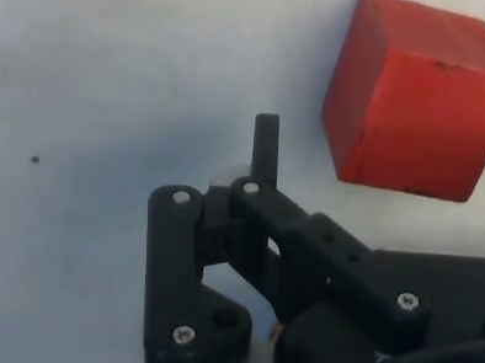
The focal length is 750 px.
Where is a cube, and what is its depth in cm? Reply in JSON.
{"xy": [424, 95], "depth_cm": 23.1}
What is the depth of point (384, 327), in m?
0.135
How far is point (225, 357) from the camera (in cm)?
14.4
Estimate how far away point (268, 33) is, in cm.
26.6
